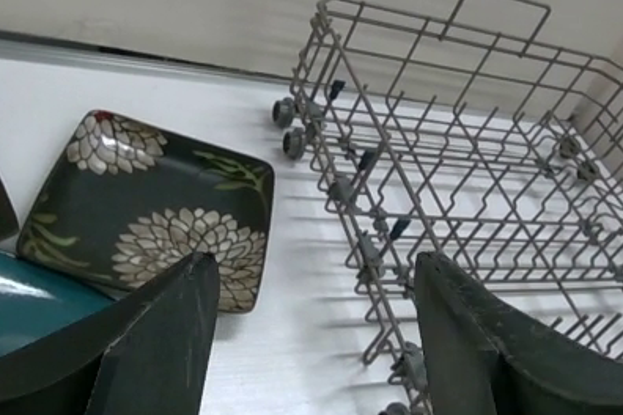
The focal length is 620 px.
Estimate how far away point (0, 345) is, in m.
0.403
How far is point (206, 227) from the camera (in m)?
0.559
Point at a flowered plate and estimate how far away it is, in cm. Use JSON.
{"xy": [136, 194], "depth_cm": 55.2}
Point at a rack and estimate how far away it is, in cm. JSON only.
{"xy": [608, 197], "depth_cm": 88.7}
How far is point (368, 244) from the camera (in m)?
0.527
